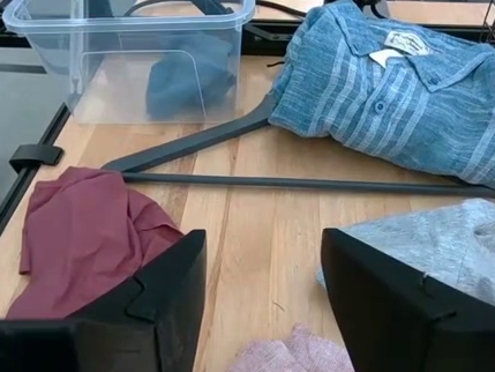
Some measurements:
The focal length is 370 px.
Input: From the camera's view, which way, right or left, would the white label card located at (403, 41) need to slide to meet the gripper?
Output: left
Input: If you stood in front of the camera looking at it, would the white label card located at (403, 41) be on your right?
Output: no
